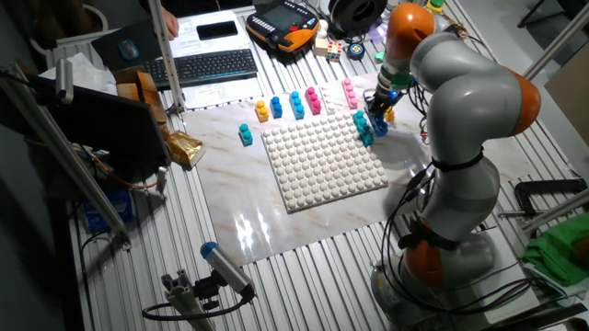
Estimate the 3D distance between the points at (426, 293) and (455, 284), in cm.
7.3
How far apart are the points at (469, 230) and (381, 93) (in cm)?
57.2
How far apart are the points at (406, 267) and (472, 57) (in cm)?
49.8
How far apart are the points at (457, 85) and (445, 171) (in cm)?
18.2
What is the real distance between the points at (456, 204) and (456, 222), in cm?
4.4
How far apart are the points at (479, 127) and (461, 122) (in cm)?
3.5
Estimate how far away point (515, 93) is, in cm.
79.0
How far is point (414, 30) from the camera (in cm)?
108.3
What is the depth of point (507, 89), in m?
0.789
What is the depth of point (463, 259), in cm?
95.5
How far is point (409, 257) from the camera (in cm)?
98.2
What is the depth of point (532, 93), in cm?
80.3
